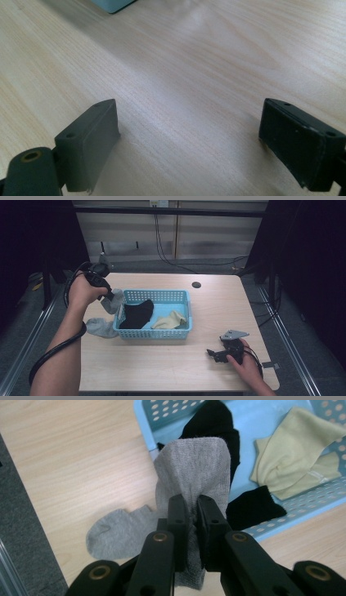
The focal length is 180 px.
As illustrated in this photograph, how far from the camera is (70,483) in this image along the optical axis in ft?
0.890

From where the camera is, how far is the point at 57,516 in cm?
27.0

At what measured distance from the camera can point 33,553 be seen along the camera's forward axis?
0.861 metres

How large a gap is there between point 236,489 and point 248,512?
43 mm

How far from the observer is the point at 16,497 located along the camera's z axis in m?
0.854

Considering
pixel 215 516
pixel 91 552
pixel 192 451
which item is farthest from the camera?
pixel 91 552

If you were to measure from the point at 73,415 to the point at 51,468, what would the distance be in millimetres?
88

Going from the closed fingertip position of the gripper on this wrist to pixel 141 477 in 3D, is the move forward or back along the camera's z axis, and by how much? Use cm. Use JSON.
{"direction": "forward", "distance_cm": 16.5}

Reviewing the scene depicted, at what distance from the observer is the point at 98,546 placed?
0.263 metres

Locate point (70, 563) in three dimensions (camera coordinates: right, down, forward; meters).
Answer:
(-0.159, 0.102, 0.272)

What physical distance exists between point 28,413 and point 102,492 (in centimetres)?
16.1

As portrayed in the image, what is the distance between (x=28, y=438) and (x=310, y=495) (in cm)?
43.3

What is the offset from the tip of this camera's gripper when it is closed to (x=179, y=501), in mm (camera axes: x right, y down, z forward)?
(-6, -6, -16)

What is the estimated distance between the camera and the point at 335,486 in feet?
0.838

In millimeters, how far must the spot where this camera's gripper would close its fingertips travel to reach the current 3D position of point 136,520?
172

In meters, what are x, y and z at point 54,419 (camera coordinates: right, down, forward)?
(-0.180, -0.121, 0.268)

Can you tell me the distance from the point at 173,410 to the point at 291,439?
0.198 m

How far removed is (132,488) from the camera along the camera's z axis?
0.278 m

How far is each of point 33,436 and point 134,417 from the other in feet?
0.506

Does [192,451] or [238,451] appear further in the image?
[238,451]

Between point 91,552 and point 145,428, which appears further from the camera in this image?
point 91,552

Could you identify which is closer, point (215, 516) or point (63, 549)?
point (215, 516)

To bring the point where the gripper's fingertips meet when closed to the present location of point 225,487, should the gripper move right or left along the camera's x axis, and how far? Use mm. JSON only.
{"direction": "right", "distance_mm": 30}

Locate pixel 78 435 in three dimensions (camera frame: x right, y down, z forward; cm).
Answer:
(-14.5, -9.6, 27.1)

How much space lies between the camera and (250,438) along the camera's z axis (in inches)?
11.39

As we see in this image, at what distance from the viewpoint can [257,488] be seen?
0.922 ft

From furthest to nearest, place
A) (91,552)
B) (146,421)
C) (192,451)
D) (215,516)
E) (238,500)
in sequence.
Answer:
(238,500) → (91,552) → (146,421) → (192,451) → (215,516)
